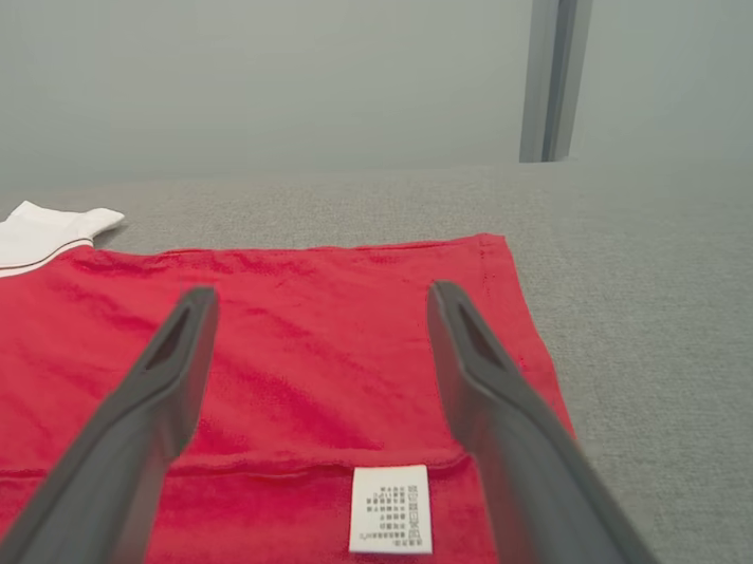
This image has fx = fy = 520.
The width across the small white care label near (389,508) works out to 3 cm.
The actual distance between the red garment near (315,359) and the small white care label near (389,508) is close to 8 cm.
